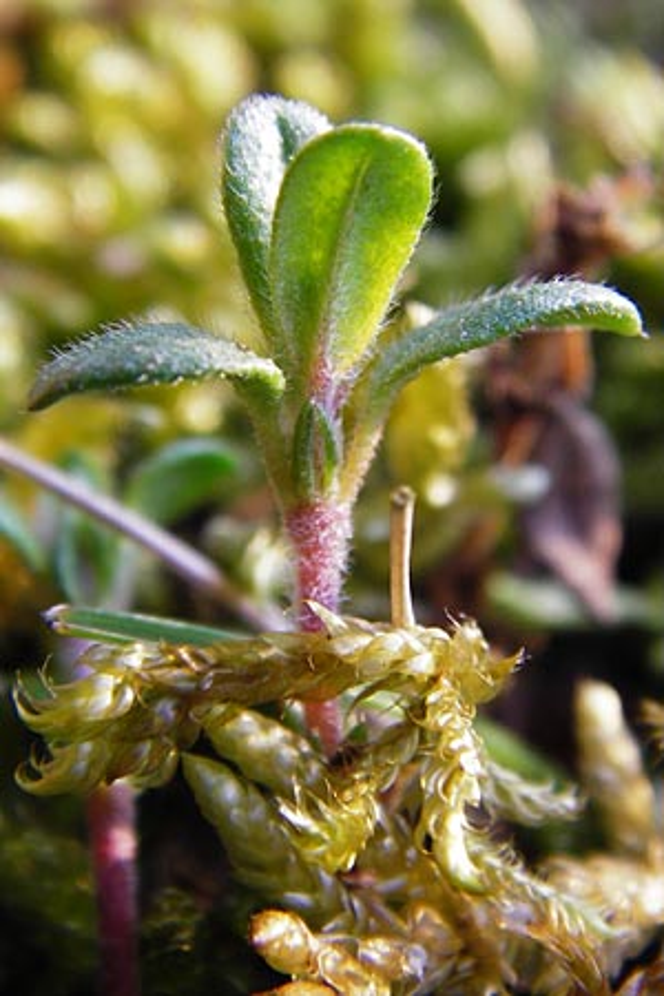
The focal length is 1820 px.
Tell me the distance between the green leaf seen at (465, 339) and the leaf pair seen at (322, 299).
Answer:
Approx. 0.4 cm
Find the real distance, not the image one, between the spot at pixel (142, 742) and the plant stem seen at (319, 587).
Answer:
Approx. 0.6 cm
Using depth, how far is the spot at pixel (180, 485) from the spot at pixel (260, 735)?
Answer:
Approx. 1.5 cm
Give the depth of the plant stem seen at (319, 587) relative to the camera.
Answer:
Approx. 4.5 cm
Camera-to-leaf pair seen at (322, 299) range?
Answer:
Approx. 4.3 cm
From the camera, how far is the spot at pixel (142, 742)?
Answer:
Approx. 4.4 cm
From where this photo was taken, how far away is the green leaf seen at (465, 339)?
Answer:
Approx. 4.3 cm
